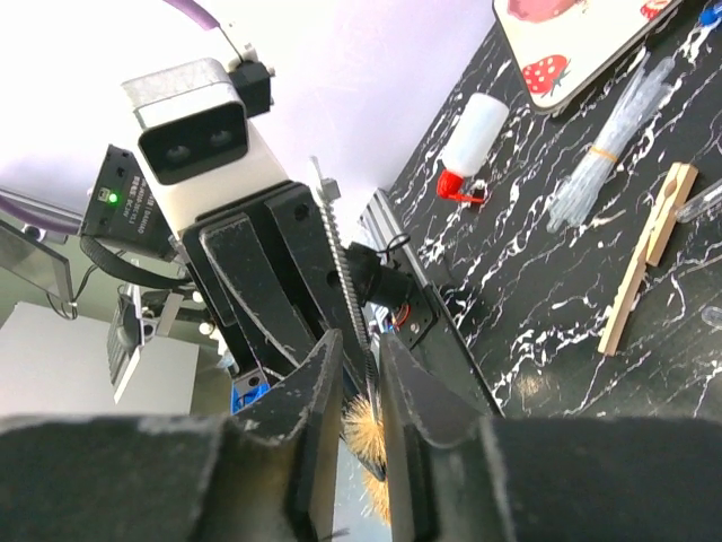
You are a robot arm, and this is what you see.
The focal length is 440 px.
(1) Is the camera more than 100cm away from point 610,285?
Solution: no
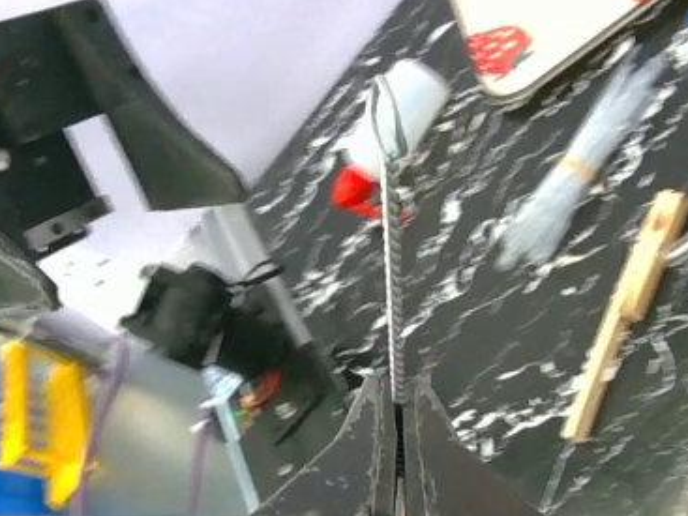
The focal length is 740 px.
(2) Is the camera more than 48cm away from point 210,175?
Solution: no
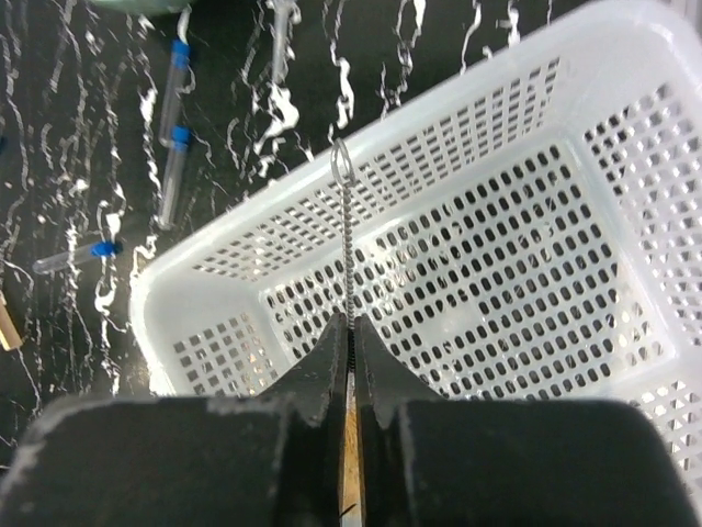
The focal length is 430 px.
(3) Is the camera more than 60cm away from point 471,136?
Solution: no
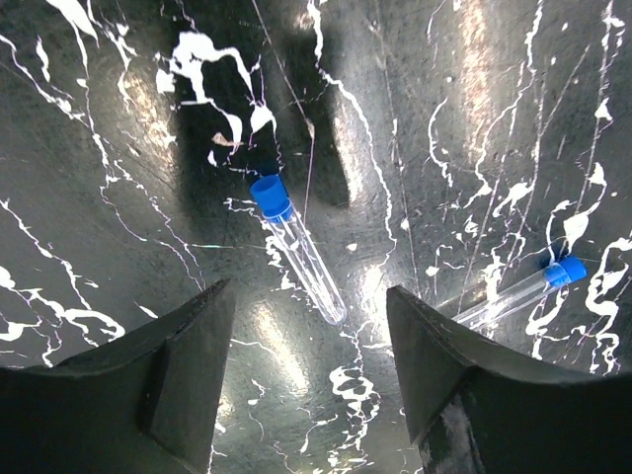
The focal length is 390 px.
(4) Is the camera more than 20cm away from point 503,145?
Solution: no
